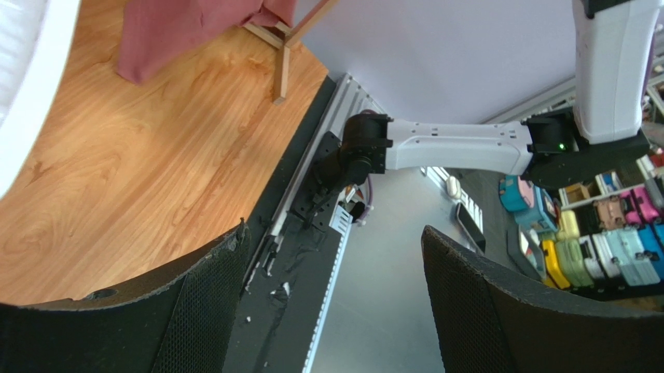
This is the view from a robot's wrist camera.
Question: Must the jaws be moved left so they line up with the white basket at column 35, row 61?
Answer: Yep

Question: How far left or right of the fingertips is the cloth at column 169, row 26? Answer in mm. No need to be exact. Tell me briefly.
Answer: Something like 209 millimetres left.

